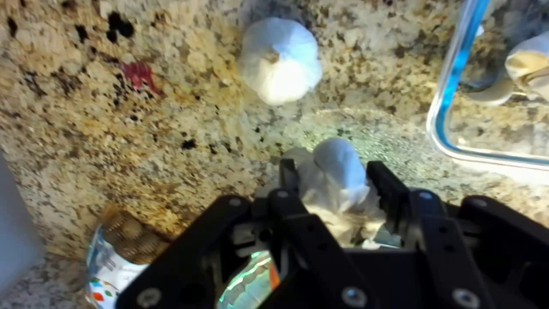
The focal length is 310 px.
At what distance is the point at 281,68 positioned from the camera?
0.210m

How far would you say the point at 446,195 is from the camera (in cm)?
29.5

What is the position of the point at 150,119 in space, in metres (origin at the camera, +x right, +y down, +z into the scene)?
(-0.124, -0.035, 0.309)

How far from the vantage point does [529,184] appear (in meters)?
0.273

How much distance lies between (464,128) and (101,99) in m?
0.329

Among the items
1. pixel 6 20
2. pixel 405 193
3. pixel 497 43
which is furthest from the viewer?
pixel 6 20

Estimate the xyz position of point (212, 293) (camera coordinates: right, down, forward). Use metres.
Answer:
(-0.017, 0.037, 0.085)

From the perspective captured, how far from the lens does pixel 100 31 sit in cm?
26.8

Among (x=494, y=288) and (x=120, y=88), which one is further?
(x=120, y=88)

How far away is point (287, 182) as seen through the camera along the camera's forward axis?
14.1cm

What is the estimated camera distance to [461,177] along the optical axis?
0.282 m

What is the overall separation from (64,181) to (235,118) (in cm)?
24.9

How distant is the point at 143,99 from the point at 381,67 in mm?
215

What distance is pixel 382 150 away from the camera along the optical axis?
0.922 ft

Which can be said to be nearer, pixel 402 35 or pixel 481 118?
pixel 402 35

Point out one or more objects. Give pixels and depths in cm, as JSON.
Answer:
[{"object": "papery garlic chunk", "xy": [343, 200], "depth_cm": 13.9}]

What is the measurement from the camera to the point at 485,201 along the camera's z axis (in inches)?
4.74

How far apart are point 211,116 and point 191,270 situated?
0.731 ft
